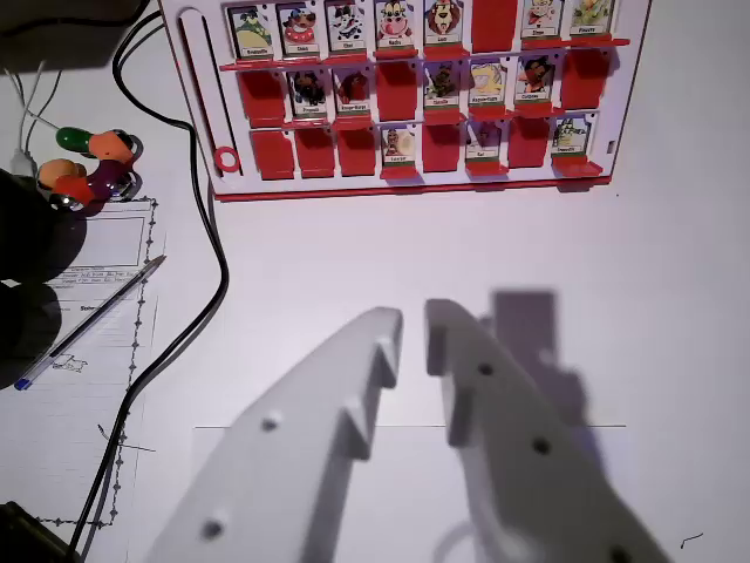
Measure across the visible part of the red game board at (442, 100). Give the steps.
Actual span ≈ 30.0 cm
Opposite edges: (189, 100), (628, 100)
Span in the image = 628 - 189 = 439 px
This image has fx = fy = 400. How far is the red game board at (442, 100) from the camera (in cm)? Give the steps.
Depth = focal length * actual span / span in the image = 400 * 30.0 / 439 = 27.3 cm
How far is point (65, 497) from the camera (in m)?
0.278
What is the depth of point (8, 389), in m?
0.300
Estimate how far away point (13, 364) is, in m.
0.303
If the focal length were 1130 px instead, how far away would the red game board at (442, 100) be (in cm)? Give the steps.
Depth = focal length * actual span / span in the image = 1130 * 30.0 / 439 = 77.2 cm
